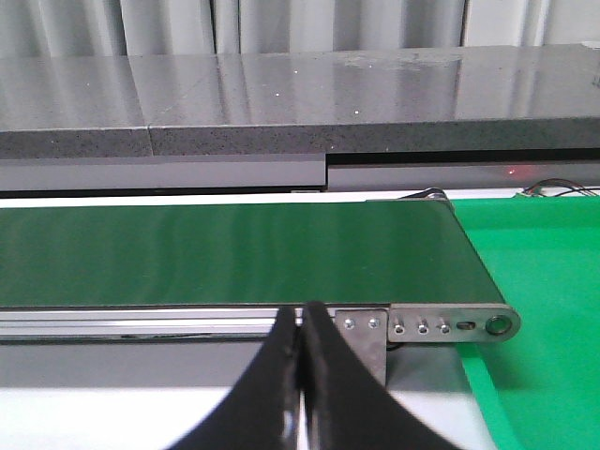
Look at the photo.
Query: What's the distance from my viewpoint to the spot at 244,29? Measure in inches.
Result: 43.4
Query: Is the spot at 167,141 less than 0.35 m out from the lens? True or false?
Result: False
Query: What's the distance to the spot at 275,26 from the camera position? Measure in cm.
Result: 113.9
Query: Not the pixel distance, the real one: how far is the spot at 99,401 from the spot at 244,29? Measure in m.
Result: 0.965
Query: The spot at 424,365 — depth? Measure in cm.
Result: 34.1
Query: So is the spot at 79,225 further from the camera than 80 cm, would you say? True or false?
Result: False
